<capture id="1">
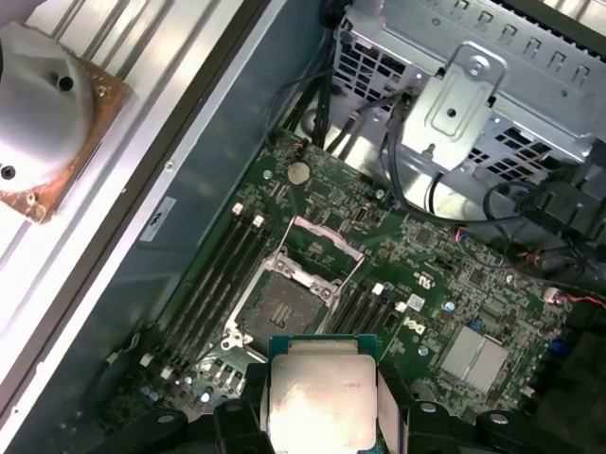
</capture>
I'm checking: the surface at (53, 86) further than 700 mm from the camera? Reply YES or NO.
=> NO.
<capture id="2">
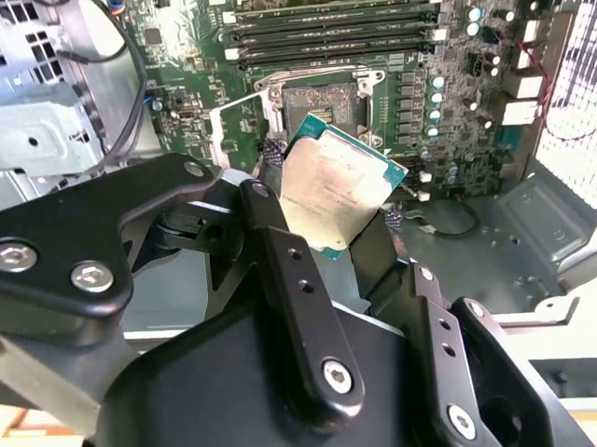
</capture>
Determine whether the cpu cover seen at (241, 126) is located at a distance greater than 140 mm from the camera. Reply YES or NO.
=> YES.
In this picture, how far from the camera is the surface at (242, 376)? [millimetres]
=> 61 mm.
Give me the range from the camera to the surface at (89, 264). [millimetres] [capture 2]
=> 63 mm.
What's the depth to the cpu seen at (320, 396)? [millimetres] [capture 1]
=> 150 mm.
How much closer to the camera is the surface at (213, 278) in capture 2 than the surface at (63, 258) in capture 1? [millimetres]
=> 245 mm.
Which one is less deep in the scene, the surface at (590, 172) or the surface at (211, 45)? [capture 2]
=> The surface at (590, 172).
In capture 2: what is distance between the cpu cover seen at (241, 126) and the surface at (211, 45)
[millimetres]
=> 66 mm.
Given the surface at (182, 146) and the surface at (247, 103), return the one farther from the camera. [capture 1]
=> The surface at (247, 103).
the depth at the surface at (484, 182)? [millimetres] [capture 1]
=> 348 mm.
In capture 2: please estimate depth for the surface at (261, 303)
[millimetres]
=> 77 mm.
